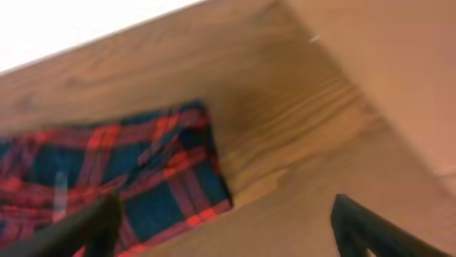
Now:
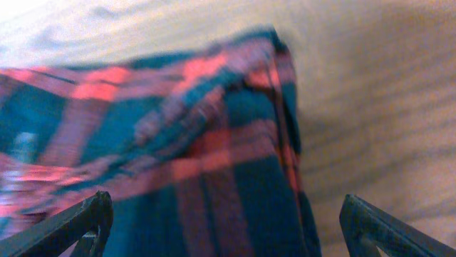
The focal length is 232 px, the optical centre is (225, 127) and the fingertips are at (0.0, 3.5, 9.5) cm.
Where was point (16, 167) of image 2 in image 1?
[61, 192]
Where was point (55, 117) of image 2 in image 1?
[79, 159]
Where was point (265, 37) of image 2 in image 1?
[197, 108]
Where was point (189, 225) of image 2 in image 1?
[177, 194]
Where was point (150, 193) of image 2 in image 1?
[154, 186]
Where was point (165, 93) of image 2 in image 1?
[148, 138]
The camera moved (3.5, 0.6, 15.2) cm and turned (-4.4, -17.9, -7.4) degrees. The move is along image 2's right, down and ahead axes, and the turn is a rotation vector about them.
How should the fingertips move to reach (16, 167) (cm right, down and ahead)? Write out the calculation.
Same point in image 1: (61, 192)
Lens distortion: small
With the camera's turn undone = (61, 192) rotated by (4.4, 17.9, 7.4) degrees = (149, 151)
Disparity in x = 149 − 16 = 133 px
Pixels from centre = 149 − 225 = -76 px
Depth = (focal length × move right − pixels from centre × move ahead) ÷ disparity = (232 × 3.5 − (-76) × 15.2) ÷ 133 = (812 − (-1155.2)) ÷ 133 = 1967.2 ÷ 133 = 14.8 cm
Right of the camera ≈ -13.5 cm
Down from the camera ≈ 2.6 cm
Offset = (right, down, depth) − fingertips = (-13.5, 2.6, 14.8) − (0.0, 3.5, 9.5) = (-13.5, -0.9, 5.3) cm
Would closing now pinch that exact spot? no
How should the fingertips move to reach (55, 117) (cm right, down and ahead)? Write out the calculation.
Same point in image 1: (79, 159)
Lens distortion: small
With the camera's turn undone = (79, 159) rotated by (4.4, 17.9, 7.4) degrees = (165, 126)
Disparity in x = 165 − 55 = 110 px
Pixels from centre = 165 − 225 = -60 px
Depth = (focal length × move right − pixels from centre × move ahead) ÷ disparity = (232 × 3.5 − (-60) × 15.2) ÷ 110 = (812 − (-912)) ÷ 110 = 1724 ÷ 110 = 15.7 cm
Right of the camera ≈ -11.7 cm
Down from the camera ≈ -0.7 cm
Offset = (right, down, depth) − fingertips = (-11.7, -0.7, 15.7) − (0.0, 3.5, 9.5) = (-11.7, -4.2, 6.2) cm
Would closing now pinch that exact spot? no
